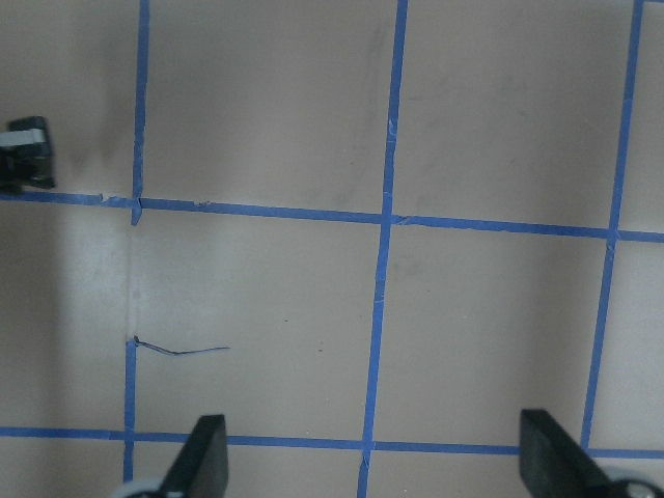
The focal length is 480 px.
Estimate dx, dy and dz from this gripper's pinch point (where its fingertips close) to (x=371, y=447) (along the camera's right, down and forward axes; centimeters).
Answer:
(2.8, 15.3, 35.2)

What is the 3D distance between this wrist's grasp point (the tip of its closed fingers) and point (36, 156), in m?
0.34

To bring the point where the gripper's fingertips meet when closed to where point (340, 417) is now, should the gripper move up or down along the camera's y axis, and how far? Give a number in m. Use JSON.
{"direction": "down", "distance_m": 0.119}

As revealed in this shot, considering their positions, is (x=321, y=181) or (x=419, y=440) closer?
(x=321, y=181)

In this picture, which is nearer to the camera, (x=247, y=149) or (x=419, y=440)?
(x=247, y=149)

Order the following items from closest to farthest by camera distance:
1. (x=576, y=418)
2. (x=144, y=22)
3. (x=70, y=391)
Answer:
(x=144, y=22) → (x=70, y=391) → (x=576, y=418)

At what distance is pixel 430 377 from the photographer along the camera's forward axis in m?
0.51

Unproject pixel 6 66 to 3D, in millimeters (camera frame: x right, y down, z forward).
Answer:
(-309, -172, 452)

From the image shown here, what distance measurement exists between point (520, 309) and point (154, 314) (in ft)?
1.23

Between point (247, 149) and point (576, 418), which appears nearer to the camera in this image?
point (247, 149)

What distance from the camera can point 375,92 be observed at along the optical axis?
0.47 metres

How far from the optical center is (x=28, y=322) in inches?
18.84

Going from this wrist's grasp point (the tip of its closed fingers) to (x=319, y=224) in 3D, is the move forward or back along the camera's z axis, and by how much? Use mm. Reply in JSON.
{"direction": "forward", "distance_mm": 324}

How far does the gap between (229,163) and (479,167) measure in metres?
0.25

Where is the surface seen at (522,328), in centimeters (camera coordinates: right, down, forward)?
(19.8, 8.3, 50.7)

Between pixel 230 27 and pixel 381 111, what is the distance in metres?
0.16

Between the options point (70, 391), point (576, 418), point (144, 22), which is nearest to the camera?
point (144, 22)

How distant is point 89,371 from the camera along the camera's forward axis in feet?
1.60

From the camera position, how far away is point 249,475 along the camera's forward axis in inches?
20.00

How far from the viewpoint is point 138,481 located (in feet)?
1.65

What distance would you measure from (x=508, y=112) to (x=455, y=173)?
80mm

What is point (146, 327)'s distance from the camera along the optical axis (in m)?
0.49

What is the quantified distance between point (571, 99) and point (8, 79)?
1.796 ft

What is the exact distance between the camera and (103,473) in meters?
0.50

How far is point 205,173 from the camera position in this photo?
473 millimetres

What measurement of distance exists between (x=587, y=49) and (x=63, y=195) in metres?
0.54

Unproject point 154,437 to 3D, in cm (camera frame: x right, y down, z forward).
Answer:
(-18.6, 19.4, 49.8)
